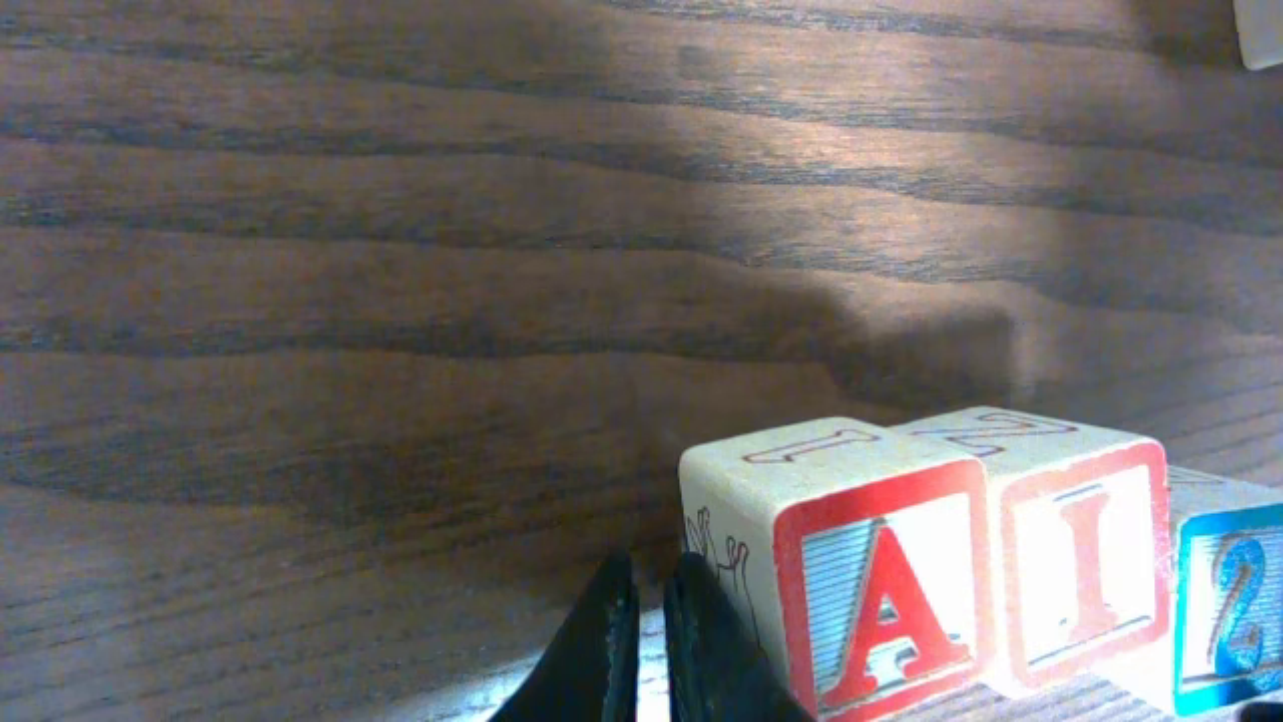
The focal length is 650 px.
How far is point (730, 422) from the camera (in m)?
0.100
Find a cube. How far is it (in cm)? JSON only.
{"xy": [1213, 664], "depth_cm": 9.4}
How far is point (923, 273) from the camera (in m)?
0.109
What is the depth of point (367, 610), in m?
0.086
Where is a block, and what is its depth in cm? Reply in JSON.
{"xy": [834, 504], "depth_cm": 7.3}
